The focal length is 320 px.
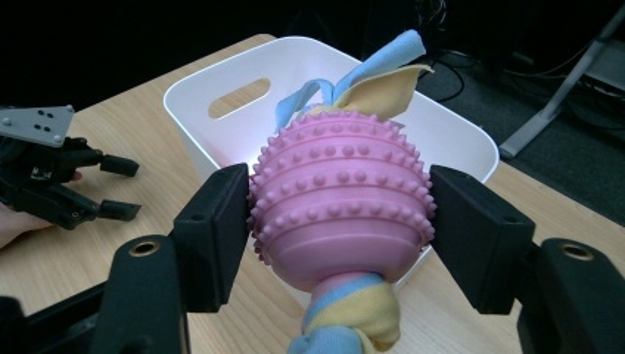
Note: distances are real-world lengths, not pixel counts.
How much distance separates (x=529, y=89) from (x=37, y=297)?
201.6 cm

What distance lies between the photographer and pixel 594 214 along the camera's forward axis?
1.260 ft

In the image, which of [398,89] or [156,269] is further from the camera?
[398,89]

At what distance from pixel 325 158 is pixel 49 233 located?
1.383 feet

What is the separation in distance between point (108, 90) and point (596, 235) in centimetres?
103.1

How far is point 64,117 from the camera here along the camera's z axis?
1.021 feet

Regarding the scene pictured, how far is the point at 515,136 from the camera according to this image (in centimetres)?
136.8

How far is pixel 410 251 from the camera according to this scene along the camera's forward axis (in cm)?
8.2

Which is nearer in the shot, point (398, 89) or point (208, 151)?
point (398, 89)

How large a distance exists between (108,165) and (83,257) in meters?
0.11

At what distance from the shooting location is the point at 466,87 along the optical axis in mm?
1655

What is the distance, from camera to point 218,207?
2.98 inches

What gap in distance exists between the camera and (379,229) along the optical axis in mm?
78

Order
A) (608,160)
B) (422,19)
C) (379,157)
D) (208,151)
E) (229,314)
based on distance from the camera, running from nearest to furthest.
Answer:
(379,157), (229,314), (208,151), (608,160), (422,19)

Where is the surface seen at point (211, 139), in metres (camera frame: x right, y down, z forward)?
(-0.114, -0.042, 0.364)

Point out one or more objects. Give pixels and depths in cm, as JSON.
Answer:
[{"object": "bin", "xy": [223, 140], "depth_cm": 37.9}, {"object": "pink studded ball", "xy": [339, 199], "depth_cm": 7.7}]

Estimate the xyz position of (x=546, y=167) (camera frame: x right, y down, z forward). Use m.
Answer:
(0.957, -0.038, 1.300)

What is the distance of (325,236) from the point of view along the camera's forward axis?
76mm
